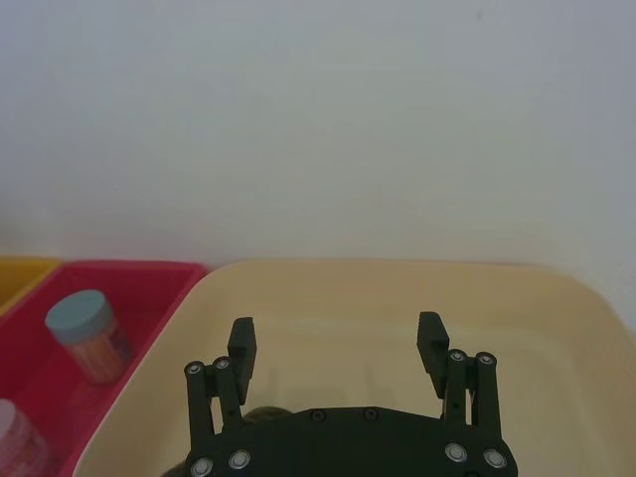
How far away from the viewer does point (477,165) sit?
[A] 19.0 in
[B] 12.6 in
[B] 12.6 in
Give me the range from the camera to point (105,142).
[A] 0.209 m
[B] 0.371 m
[B] 0.371 m
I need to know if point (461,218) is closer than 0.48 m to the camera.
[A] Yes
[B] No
[A] Yes
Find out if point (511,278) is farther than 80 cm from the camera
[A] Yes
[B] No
[B] No
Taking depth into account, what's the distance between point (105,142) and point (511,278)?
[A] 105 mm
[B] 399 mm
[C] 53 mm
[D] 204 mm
[B] 399 mm
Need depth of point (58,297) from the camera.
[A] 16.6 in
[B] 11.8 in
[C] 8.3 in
[A] 16.6 in
